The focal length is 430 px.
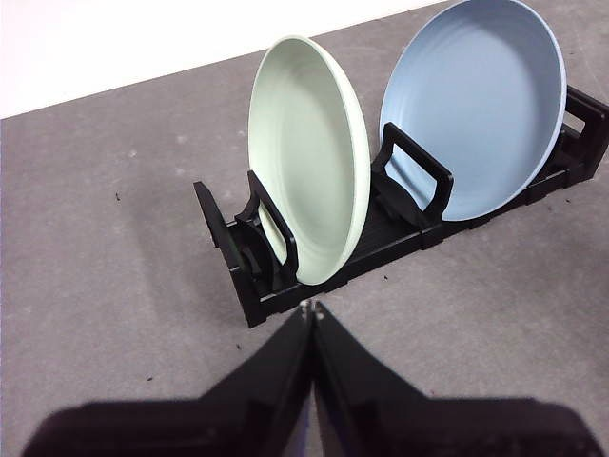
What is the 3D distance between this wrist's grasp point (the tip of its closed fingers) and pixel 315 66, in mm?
250

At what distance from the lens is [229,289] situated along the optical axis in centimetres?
41.7

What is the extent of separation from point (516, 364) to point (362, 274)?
0.15 meters

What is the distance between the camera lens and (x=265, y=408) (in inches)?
2.67

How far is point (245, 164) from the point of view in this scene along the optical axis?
0.56 meters

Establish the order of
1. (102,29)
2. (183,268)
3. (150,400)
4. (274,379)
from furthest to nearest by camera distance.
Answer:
(102,29) > (183,268) > (150,400) > (274,379)

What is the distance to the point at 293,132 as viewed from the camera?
1.335 ft

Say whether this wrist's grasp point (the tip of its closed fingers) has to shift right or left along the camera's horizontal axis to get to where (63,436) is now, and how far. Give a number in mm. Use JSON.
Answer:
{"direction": "left", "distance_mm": 30}

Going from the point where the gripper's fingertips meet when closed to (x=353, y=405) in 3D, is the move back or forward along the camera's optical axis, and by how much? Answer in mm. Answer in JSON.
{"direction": "back", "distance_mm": 61}

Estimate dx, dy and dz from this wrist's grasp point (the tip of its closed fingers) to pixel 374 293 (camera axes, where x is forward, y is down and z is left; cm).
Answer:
(26.6, 3.3, -5.8)

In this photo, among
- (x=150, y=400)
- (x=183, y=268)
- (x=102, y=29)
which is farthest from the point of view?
(x=102, y=29)

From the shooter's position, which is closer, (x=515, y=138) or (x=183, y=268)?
(x=515, y=138)

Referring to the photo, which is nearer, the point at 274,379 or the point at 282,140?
the point at 274,379

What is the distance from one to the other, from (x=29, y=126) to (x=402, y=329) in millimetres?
632

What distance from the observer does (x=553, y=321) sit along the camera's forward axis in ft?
1.19

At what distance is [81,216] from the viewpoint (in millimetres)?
507

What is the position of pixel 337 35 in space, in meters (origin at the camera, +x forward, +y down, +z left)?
(0.800, -0.357, -0.047)

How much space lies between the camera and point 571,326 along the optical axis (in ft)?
1.17

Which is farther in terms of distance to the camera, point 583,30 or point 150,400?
point 583,30

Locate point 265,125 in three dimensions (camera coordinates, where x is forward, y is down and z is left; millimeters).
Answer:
(429, -103, 46)

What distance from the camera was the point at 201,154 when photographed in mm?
577

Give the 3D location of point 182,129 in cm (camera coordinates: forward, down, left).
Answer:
(62.1, -14.2, 18.6)

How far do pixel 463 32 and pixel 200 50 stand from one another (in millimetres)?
478

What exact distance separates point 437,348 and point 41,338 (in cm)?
34.9

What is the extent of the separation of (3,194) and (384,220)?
47.8 centimetres

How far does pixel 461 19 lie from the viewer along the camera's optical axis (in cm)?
42.4
